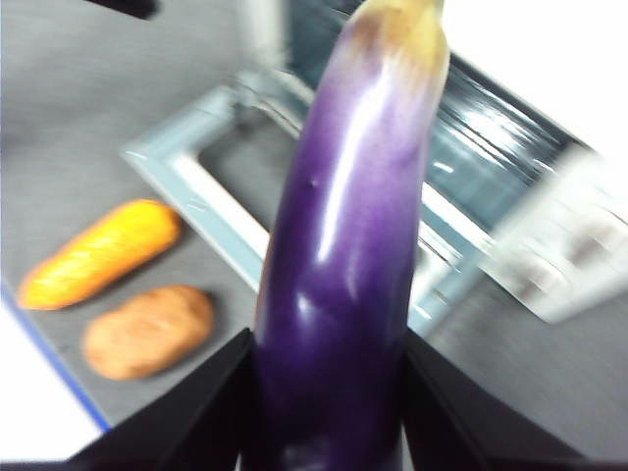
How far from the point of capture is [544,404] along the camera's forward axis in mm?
370

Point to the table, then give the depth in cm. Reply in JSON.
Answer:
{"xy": [88, 88], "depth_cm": 48.0}

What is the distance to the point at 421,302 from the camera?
39.8cm

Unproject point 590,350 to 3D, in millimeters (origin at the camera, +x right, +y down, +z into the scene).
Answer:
(237, 103, 392)

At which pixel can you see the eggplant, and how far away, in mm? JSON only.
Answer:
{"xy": [357, 196], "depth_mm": 93}

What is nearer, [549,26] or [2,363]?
[549,26]

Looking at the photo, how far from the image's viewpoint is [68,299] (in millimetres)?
361

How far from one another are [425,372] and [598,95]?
0.198 meters

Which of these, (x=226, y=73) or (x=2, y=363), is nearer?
(x=2, y=363)

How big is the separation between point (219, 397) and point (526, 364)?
14.39 inches

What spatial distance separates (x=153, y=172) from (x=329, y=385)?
1.314ft

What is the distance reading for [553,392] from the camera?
0.375 metres

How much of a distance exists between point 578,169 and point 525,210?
0.058 meters

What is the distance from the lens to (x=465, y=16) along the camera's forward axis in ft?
0.828

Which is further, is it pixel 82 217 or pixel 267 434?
pixel 82 217

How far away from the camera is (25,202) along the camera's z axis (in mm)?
418

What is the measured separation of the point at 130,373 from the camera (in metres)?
0.320

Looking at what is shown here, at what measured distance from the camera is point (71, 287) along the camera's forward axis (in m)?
0.357

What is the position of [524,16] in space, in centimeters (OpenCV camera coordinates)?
(10.3, -11.1, 22.6)
